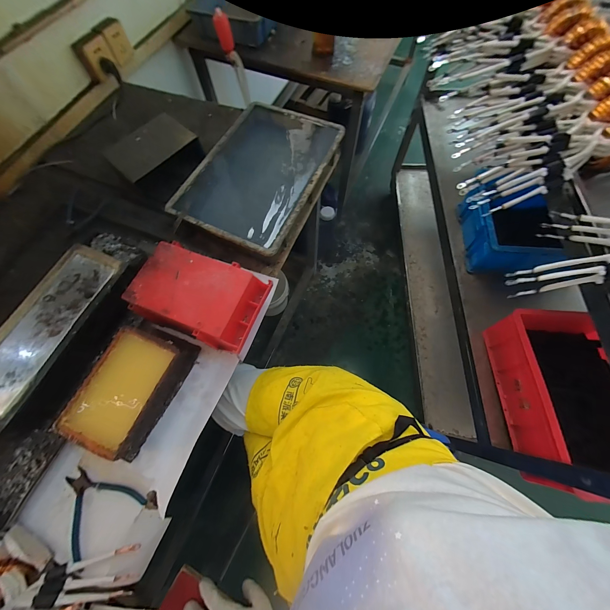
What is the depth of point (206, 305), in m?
0.47
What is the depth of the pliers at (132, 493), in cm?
44.6
